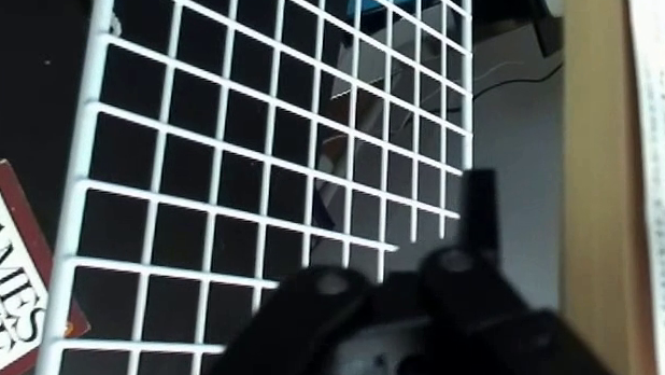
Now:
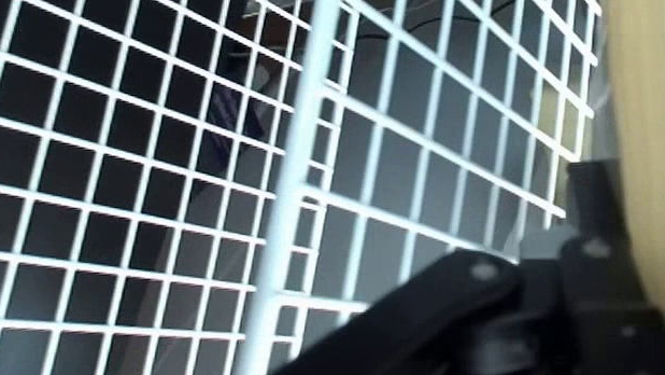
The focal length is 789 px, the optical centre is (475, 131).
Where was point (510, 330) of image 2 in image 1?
on the gripper
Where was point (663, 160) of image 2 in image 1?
moved
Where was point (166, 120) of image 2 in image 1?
[272, 231]
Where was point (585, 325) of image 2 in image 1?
on the gripper
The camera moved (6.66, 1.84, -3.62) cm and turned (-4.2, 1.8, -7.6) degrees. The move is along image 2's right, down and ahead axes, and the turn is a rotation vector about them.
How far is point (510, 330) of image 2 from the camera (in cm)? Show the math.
Match in image 1: it moves with the camera, so can't triangulate
Depth ~ 11.8 cm
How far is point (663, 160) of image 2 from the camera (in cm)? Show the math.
Match in image 1: it moved, so can't triangulate
Depth ~ 13.7 cm
